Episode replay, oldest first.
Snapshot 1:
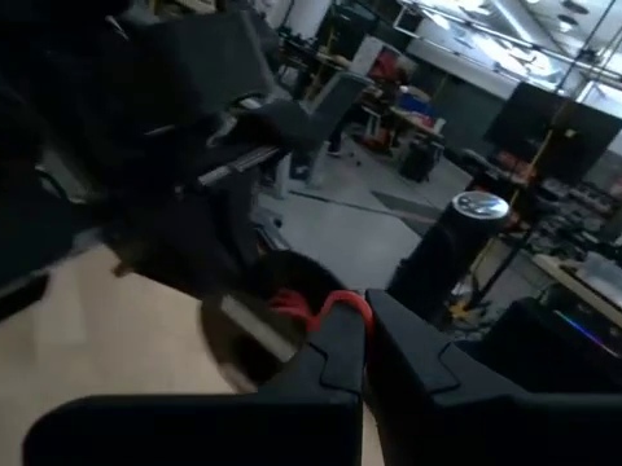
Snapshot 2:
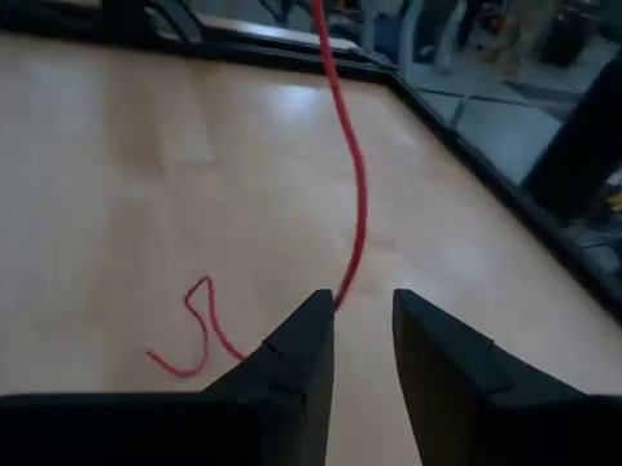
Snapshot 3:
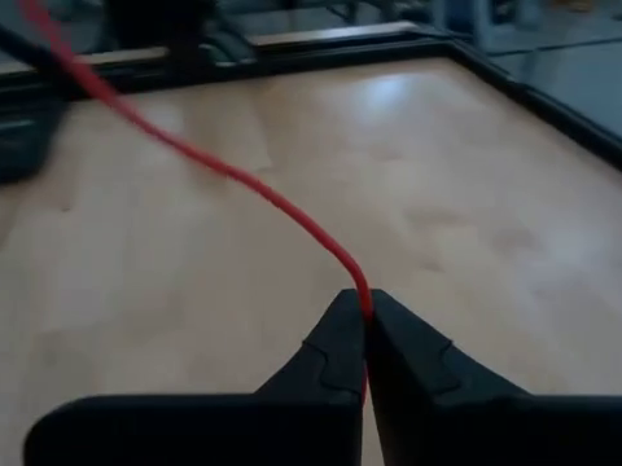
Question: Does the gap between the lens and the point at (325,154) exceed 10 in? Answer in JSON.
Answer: {"estimate": true}

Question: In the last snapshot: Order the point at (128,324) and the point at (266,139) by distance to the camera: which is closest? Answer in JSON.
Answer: {"estimate": "point at (128,324)"}

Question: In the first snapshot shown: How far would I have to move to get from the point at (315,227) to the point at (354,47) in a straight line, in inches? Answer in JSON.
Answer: {"estimate_in": 99.2}

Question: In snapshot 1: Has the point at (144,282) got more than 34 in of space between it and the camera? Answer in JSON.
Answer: {"estimate": false}

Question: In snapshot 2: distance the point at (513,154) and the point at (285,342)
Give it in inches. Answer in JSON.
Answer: {"estimate_in": 124.6}

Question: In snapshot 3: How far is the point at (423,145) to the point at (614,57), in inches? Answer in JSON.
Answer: {"estimate_in": 135.3}

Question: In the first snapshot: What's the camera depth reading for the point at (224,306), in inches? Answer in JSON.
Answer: {"estimate_in": 7.8}

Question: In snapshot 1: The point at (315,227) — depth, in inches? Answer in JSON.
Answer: {"estimate_in": 127.3}

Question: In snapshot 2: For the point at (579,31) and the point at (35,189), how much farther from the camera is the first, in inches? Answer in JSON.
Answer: {"estimate_in": 176.5}

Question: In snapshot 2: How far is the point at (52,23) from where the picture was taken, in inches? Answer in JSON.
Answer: {"estimate_in": 18.5}

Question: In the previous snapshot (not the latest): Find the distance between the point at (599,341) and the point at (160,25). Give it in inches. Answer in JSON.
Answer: {"estimate_in": 22.6}

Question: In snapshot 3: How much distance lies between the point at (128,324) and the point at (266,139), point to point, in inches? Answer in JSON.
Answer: {"estimate_in": 9.7}

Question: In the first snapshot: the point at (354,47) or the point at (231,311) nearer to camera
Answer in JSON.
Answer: {"estimate": "point at (231,311)"}

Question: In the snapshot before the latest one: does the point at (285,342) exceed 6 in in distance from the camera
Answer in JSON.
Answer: {"estimate": false}

